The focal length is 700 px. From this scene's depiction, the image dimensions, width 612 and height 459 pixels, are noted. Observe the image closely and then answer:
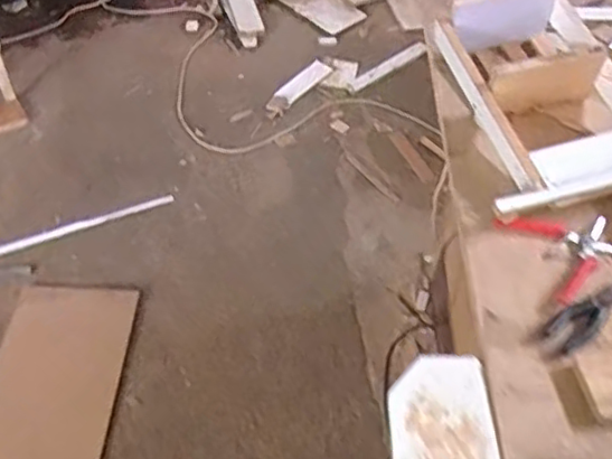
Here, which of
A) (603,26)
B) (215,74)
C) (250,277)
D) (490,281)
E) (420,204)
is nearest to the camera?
(490,281)

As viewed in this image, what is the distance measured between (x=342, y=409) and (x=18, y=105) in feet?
4.67

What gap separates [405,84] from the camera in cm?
240.2

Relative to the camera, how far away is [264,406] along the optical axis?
63.10 inches

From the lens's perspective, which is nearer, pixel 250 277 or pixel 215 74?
pixel 250 277

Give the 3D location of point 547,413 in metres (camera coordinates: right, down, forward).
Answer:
(0.276, 0.210, 0.798)

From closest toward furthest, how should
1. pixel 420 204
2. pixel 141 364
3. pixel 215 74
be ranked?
pixel 141 364 → pixel 420 204 → pixel 215 74

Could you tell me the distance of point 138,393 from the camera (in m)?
1.58

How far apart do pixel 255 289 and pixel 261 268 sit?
2.51 inches

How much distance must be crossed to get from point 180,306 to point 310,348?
352mm

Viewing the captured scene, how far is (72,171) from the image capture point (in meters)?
2.07

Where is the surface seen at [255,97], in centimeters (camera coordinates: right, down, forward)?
(-16.4, -42.8, 227.8)

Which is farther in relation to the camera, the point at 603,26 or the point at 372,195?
the point at 372,195

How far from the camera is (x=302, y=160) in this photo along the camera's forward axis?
83.44 inches

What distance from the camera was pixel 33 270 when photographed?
1.80 m

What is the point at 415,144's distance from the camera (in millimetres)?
2244

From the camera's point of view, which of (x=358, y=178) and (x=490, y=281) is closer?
(x=490, y=281)

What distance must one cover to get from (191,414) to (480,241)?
87.5 cm

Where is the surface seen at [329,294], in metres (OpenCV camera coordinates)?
(0.060, 0.167, 1.788)

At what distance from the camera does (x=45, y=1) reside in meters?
2.60

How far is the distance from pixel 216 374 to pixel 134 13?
156.0 cm

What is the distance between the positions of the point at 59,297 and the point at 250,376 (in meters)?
0.53

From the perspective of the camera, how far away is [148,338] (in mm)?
1701
